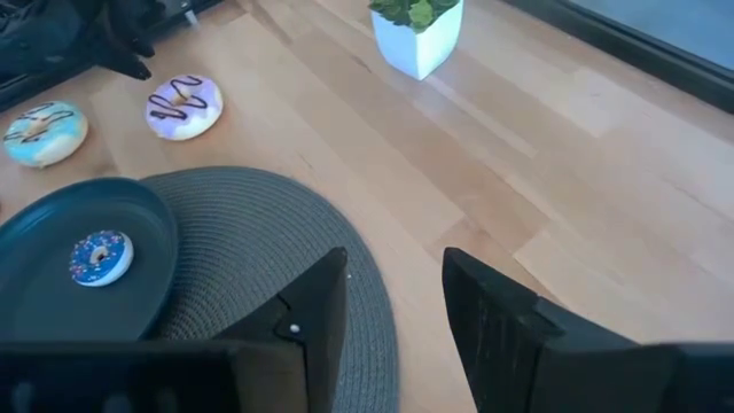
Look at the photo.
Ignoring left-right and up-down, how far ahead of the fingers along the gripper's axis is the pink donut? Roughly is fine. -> about 12 inches
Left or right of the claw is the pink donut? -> left
